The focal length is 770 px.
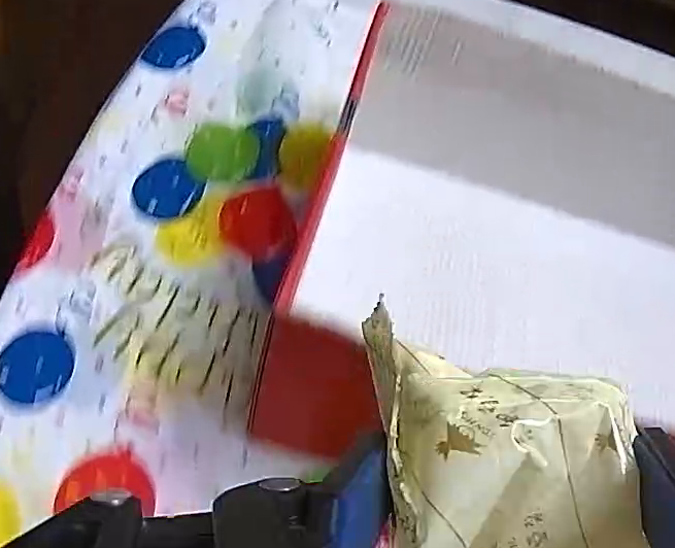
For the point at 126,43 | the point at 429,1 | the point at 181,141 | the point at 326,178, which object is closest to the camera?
the point at 326,178

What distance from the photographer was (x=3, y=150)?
59.4 cm

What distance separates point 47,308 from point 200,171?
0.396 feet

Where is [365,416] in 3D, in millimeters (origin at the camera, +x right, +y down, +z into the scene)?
(10, 56, 300)

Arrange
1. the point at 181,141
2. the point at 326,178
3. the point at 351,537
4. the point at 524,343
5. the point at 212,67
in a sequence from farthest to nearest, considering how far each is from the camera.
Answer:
the point at 212,67, the point at 181,141, the point at 524,343, the point at 326,178, the point at 351,537

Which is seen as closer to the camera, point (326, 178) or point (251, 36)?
point (326, 178)

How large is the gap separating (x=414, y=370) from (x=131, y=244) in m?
0.282

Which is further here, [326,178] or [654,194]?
[654,194]

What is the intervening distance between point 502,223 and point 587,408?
0.333 metres

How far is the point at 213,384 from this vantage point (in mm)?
360

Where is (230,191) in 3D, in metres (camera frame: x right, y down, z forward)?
(-0.061, -0.046, 0.430)

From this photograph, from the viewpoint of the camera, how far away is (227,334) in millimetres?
379

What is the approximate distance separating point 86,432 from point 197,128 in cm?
19.9

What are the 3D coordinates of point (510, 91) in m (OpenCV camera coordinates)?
(0.095, -0.103, 0.418)

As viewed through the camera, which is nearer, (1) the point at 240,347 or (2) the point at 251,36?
(1) the point at 240,347

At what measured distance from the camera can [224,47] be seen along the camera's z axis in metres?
0.500

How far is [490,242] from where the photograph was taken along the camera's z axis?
17.67 inches

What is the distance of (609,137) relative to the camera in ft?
1.397

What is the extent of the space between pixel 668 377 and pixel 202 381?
10.27 inches

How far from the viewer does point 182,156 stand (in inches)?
17.27

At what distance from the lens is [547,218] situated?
47.0 cm

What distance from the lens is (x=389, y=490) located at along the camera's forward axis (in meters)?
0.135

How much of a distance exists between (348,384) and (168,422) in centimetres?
10.7
